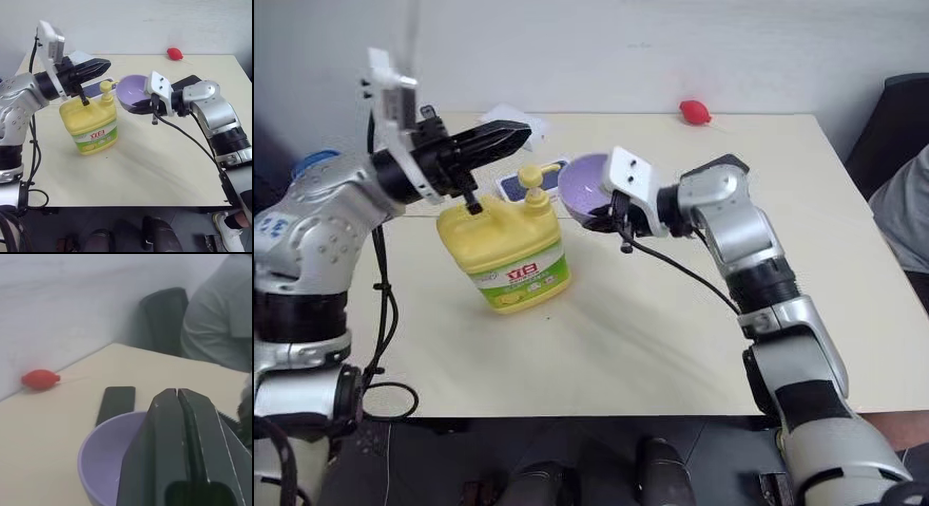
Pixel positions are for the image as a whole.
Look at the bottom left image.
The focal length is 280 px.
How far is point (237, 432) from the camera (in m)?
0.227
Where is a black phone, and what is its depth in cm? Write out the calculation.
Pixel: (115, 402)
Endpoints: (100, 406), (134, 406)
Span in the image = 134 − 100 = 34 px
True span ≈ 7.1 cm
Distance = focal length × true span ÷ span in the image = 280 × 7.1 ÷ 34 = 58.5 cm
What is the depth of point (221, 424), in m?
0.073
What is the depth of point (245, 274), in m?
0.922
